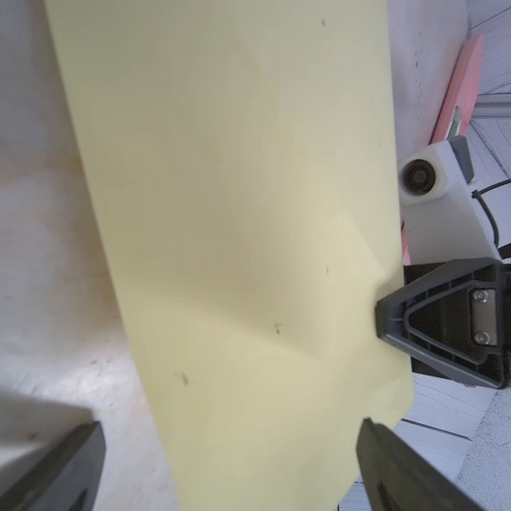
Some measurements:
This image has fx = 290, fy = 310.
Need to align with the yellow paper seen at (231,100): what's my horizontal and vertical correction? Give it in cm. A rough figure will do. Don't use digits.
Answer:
zero centimetres to the right, then nine centimetres up
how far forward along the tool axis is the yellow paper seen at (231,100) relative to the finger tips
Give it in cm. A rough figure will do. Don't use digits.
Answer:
three centimetres
